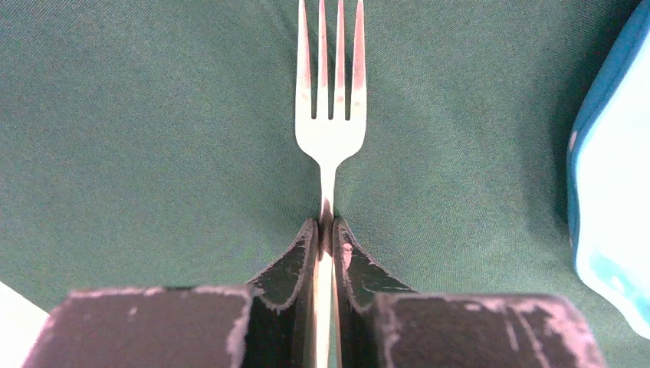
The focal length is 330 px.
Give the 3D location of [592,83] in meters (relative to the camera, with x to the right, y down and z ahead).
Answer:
(0.092, -0.036, 0.115)

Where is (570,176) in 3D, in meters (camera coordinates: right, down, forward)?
(0.090, -0.003, 0.123)

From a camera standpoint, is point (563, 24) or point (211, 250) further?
point (211, 250)

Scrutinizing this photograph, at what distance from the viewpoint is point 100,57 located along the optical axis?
0.12m

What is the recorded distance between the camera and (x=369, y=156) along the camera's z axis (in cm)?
13.4

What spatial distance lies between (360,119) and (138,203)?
0.10 m

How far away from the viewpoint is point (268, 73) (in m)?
0.12

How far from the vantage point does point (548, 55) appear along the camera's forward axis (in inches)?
4.53

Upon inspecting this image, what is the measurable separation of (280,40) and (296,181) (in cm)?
5.5

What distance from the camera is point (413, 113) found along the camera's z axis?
126 mm

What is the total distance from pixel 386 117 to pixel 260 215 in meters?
0.07

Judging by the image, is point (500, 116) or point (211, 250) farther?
point (211, 250)

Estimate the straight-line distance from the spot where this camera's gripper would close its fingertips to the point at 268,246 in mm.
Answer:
29

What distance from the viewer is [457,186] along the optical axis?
139 mm

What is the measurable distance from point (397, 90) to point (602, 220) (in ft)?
0.30

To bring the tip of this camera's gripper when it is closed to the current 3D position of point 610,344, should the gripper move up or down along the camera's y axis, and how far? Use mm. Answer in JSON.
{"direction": "down", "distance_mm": 67}

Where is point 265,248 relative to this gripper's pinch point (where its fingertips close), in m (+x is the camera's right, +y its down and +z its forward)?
(-0.028, 0.011, 0.006)

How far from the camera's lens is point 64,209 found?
0.484ft

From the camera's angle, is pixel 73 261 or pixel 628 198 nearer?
pixel 628 198

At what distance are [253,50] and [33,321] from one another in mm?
196

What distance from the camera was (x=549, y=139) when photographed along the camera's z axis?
0.13 metres

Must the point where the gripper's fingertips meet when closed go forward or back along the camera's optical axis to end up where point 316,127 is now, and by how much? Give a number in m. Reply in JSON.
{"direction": "back", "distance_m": 0.023}

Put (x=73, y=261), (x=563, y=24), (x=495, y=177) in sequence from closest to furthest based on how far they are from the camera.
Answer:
(x=563, y=24) → (x=495, y=177) → (x=73, y=261)

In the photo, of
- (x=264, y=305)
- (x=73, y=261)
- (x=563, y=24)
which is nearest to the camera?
(x=264, y=305)

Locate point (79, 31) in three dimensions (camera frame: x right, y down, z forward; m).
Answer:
(-0.088, -0.054, 0.115)

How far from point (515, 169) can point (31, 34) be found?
0.614 feet

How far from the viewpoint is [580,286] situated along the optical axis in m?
0.16
